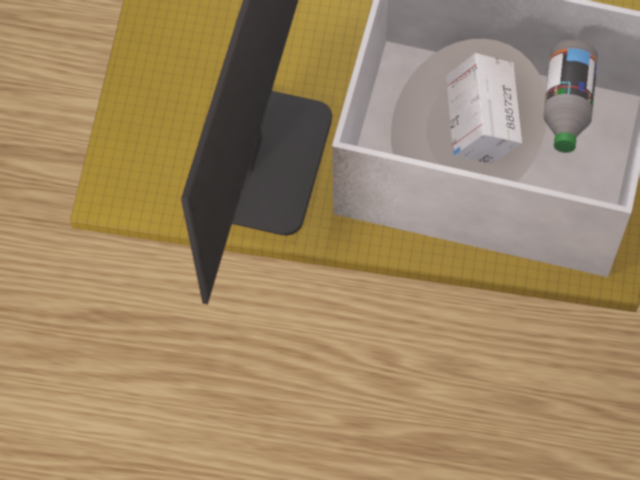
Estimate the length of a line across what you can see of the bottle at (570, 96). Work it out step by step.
Actual size: about 6.3 cm
Edge pixels: (546, 94), (593, 98)
Apparent size = sqrt((593 - 546)^2 + (98 - 94)^2) = 47 px
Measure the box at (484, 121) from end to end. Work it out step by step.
Actual size: about 15.2 cm
Edge pixels: (478, 54), (489, 163)
Apparent size = sqrt((489 - 478)^2 + (163 - 54)^2) = 110 px
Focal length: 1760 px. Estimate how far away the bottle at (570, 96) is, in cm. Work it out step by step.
Distance = focal length * actual size / apparent size = 1760 * 6.3 / 47 = 235.9 cm
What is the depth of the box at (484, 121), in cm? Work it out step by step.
Distance = focal length * actual size / apparent size = 1760 * 15.2 / 110 = 243.2 cm
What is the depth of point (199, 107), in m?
2.605
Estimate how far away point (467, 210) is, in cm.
240.8
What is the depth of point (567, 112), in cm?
237.3
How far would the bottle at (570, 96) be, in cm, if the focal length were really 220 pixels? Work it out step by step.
Distance = focal length * actual size / apparent size = 220 * 6.3 / 47 = 29.5 cm
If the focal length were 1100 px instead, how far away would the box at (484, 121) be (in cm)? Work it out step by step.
Distance = focal length * actual size / apparent size = 1100 * 15.2 / 110 = 152.0 cm
